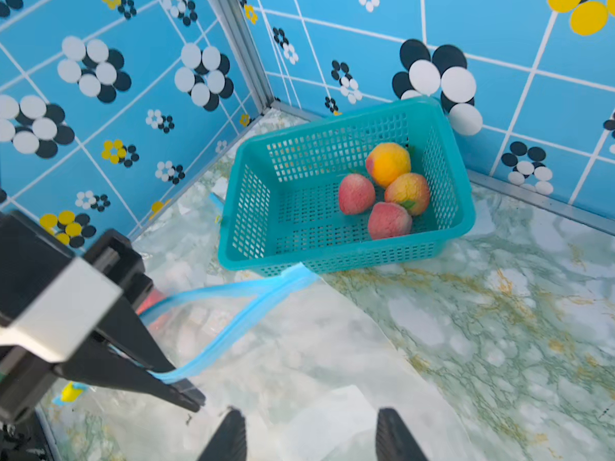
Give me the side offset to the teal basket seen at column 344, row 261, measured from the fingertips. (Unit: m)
Roughly 0.060 m right.

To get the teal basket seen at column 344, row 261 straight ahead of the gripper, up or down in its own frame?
Move down.

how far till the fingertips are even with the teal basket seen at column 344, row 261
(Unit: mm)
I'd say 368 mm.

